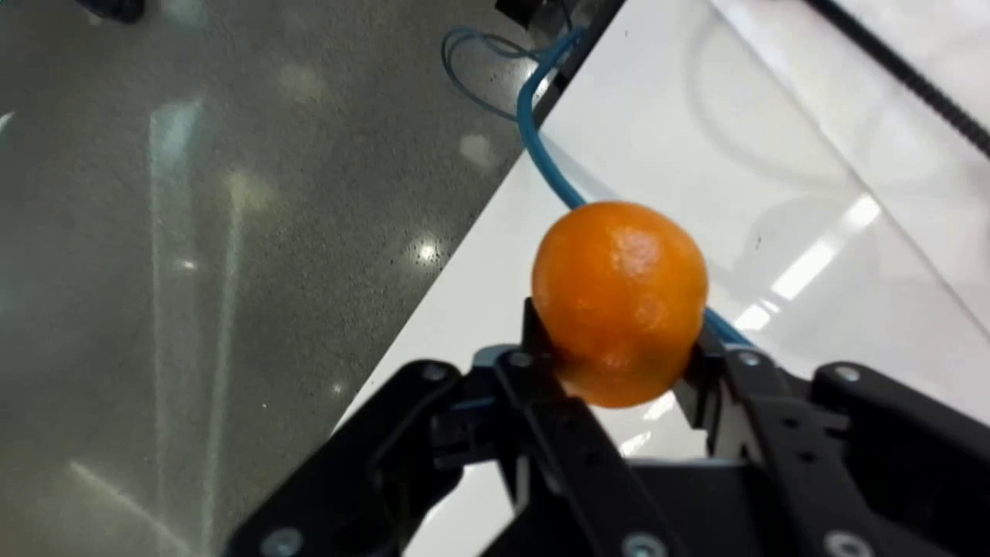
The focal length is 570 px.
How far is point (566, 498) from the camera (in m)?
0.078
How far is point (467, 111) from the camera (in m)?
1.098
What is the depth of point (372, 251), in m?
1.249
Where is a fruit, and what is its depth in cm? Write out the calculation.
Location: (621, 287)
Opposite edges: (619, 201), (619, 408)
Apparent size = 408 − 201 = 207 px
Physical size ≈ 5.6 cm
Depth = focal length × physical size ÷ apparent size = 570 × 5.6 ÷ 207 = 15.4 cm
